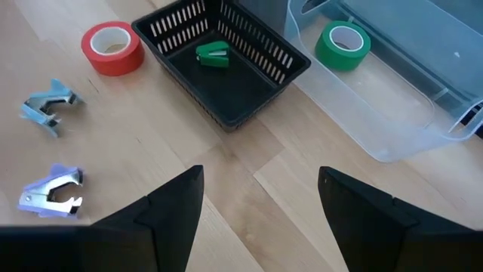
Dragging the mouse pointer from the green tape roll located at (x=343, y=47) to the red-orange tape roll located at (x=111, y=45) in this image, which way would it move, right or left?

left

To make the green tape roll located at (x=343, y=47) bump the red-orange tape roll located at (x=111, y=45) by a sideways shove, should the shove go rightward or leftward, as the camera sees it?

leftward

